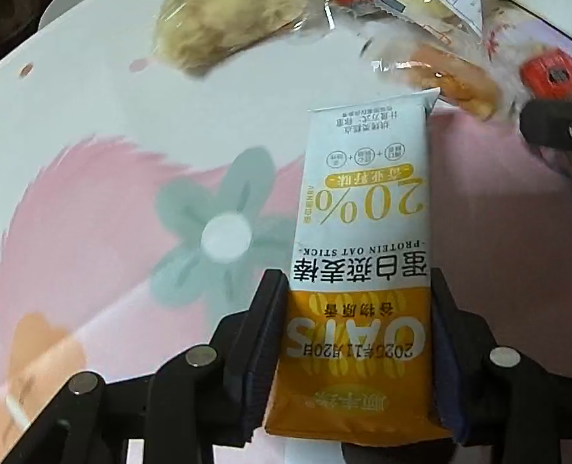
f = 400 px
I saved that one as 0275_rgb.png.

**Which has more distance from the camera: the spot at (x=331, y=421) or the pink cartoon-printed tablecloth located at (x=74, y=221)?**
The pink cartoon-printed tablecloth located at (x=74, y=221).

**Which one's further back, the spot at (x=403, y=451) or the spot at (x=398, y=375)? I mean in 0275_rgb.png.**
The spot at (x=403, y=451).

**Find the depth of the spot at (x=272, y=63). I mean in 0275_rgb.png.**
8 in.

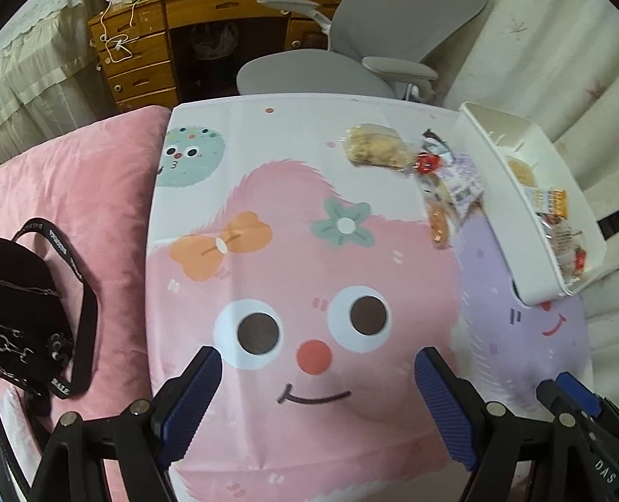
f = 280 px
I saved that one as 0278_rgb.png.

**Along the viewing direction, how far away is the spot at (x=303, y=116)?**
15 in.

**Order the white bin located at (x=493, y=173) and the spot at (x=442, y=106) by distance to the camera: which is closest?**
The white bin located at (x=493, y=173).

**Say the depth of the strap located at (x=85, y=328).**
12 in.

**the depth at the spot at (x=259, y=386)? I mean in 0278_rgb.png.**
9 in.

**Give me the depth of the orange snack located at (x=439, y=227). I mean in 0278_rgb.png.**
13 in.

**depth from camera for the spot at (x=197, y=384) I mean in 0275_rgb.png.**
3 in.

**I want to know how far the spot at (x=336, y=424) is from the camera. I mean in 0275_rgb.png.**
4 in.

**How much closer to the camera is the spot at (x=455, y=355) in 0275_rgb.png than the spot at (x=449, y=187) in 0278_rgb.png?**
9 in.

